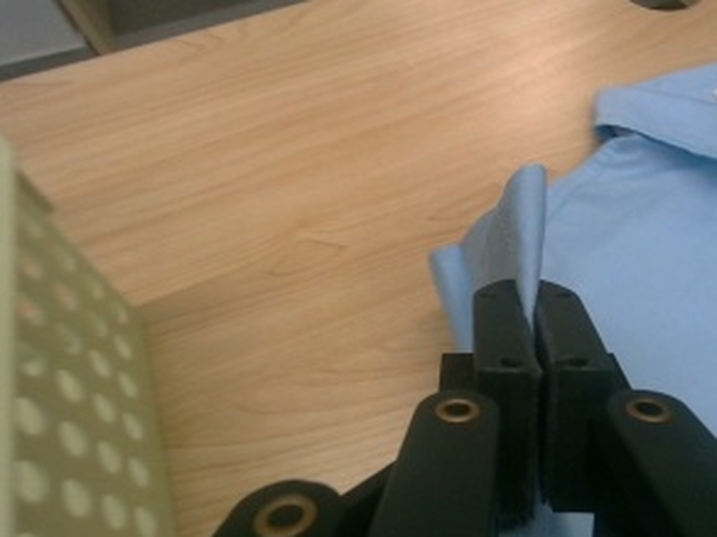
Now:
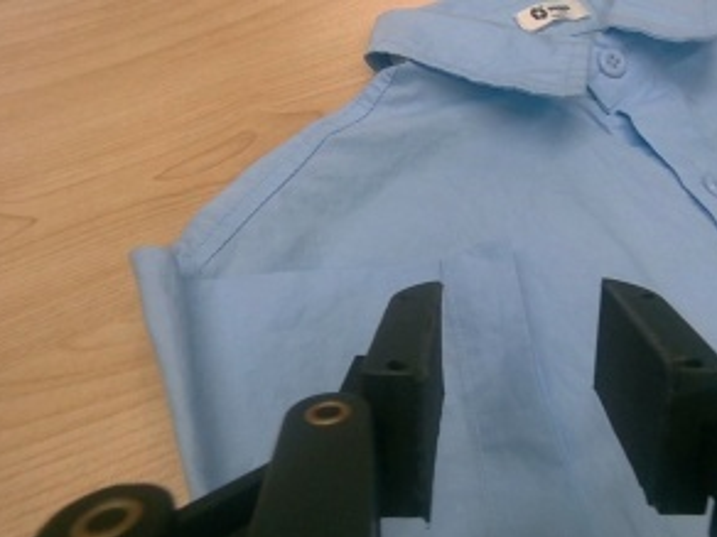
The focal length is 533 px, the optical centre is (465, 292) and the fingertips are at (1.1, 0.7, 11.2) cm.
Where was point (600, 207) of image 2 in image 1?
out of view
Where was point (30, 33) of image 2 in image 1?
[320, 99]
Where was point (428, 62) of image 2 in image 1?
[652, 135]
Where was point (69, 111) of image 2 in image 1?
[357, 162]
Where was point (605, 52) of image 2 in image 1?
out of view
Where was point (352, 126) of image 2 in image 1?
[589, 183]
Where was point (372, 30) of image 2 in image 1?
[595, 105]
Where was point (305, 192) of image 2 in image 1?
[558, 233]
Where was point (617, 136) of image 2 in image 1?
out of view
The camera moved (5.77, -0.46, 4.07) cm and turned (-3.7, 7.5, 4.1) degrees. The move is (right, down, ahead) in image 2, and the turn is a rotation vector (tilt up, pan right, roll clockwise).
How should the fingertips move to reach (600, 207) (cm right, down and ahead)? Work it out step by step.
Same point in image 1: out of view, so can't triangulate
Depth ~ 18.3 cm
Right of the camera = (x - centre x) * depth / focal length = (600 - 465) * 18.3 / 533 = 4.6 cm
Down from the camera = (y - centre y) * depth / focal length = (207 - 292) * 18.3 / 533 = -2.9 cm
Offset = (right, down, depth) - fingertips = (4.6, -2.9, 18.3) - (1.1, 0.7, 11.2) = (3.5, -3.6, 7.1) cm
If I closed now, would that point be between the fingertips? no
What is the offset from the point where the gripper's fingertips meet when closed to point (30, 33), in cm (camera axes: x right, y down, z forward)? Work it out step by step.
Same point in image 1: (320, 99)
Lens distortion: small
With the camera's turn undone = (320, 99) rotated by (3.7, -7.5, -4.1) degrees = (221, 63)
Disparity in x = 221 - 30 = 191 px
Pixels from centre = 221 - 465 = -244 px
Depth = (focal length * move right - pixels from centre * move ahead) / disparity = (533 * 5.77 - (-244) * 4.07) / 191 = (3075.41 - (-993.08)) / 191 = 4068.49 / 191 = 21.3 cm
Right of the camera ~ -17.5 cm
Down from the camera ~ -10.5 cm
Offset = (right, down, depth) - fingertips = (-17.5, -10.5, 21.3) - (1.1, 0.7, 11.2) = (-18.6, -11.2, 10.1) cm
If I closed now, would that point be between the fingertips? no
